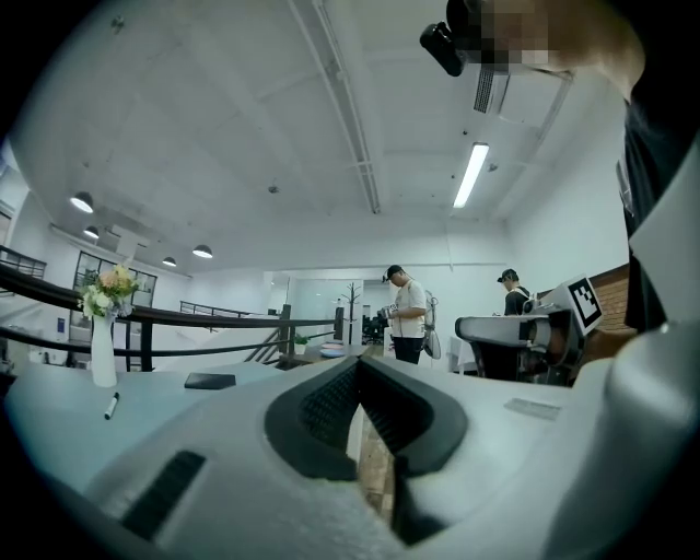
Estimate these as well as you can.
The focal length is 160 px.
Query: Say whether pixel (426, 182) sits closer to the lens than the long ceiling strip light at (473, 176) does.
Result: No.
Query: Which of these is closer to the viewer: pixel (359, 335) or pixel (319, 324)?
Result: Pixel (319, 324).
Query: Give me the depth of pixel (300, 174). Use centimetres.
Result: 276 cm.
